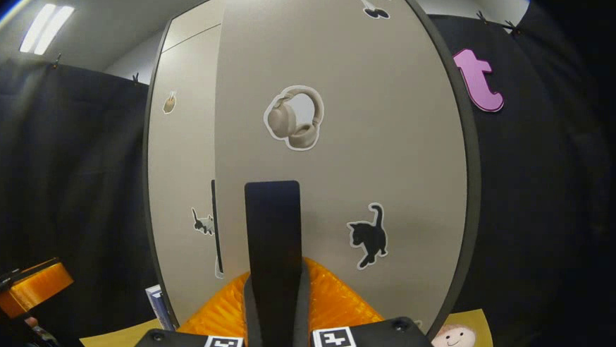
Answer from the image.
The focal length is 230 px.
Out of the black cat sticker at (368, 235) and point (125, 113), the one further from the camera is point (125, 113).
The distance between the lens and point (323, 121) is 6 in.
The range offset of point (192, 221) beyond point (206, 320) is 10 in.
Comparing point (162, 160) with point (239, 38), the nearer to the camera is point (239, 38).
